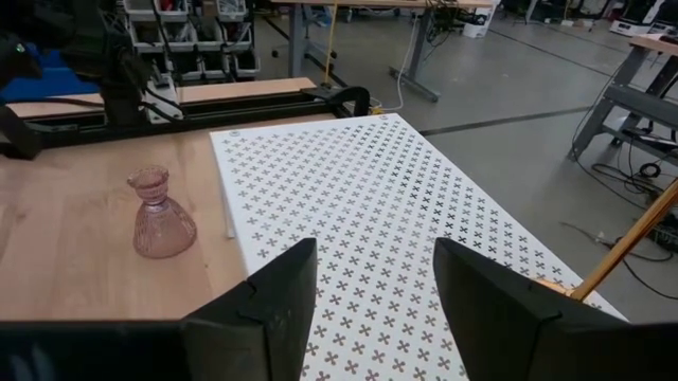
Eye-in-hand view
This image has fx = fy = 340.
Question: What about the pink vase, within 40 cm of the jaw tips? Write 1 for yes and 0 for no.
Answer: 1

